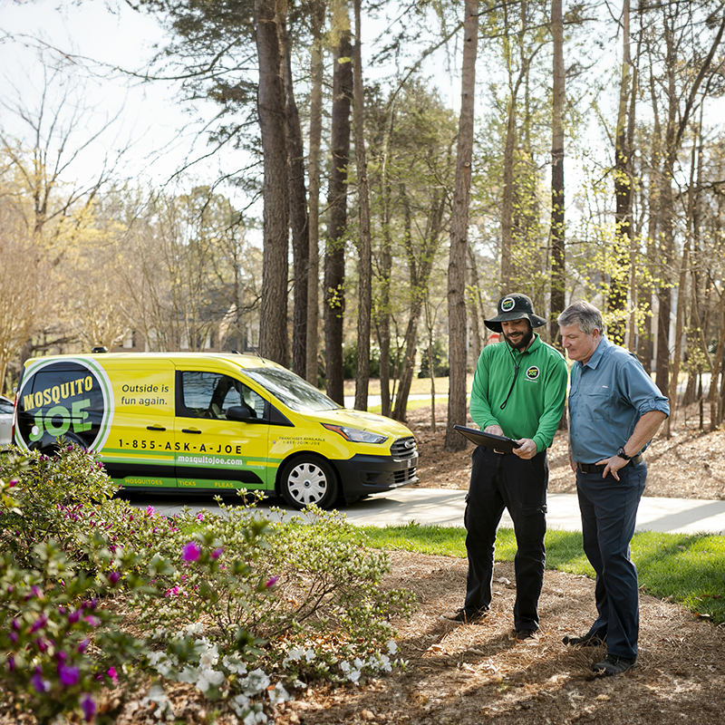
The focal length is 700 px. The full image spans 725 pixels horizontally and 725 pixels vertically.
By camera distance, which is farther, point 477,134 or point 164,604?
point 477,134

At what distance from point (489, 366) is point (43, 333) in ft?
114

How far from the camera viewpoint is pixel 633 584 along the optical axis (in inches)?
148

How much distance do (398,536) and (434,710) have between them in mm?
3520

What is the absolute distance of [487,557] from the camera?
4480 millimetres

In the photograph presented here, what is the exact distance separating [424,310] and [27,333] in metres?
14.2

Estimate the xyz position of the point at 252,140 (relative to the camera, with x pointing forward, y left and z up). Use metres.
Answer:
(17.88, 2.82, 5.70)

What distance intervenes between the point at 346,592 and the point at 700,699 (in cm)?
184

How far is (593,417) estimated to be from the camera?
12.7 feet

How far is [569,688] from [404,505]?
212 inches

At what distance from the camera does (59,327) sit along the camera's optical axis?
111ft

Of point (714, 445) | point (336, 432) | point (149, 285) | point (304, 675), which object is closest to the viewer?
point (304, 675)

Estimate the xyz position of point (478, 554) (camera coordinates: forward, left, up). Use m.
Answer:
(4.46, -0.75, -1.23)

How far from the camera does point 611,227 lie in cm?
1195

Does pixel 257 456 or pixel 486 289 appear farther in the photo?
pixel 486 289

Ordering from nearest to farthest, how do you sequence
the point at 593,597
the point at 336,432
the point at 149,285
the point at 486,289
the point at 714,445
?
the point at 593,597 → the point at 336,432 → the point at 714,445 → the point at 486,289 → the point at 149,285

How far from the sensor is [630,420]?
151 inches

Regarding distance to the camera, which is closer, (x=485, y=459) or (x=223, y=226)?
(x=485, y=459)

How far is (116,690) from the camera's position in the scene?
2730 millimetres

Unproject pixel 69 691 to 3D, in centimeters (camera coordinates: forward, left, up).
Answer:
(198, 83, -93)

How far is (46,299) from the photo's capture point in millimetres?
25125

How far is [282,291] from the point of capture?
42.1 ft

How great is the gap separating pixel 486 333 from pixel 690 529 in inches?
609
